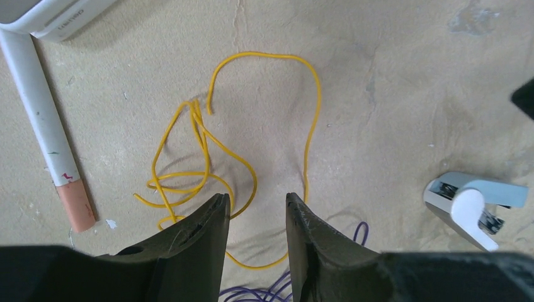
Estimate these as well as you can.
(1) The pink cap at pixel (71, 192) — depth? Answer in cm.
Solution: 15.4 centimetres
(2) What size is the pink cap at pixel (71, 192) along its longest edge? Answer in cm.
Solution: 3.0 centimetres
